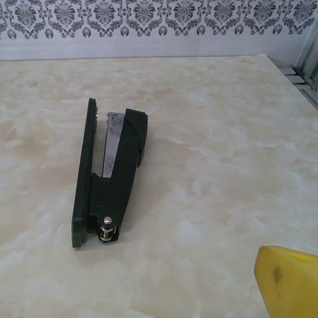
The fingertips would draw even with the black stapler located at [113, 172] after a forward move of 12cm.
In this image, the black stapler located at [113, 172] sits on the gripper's left.
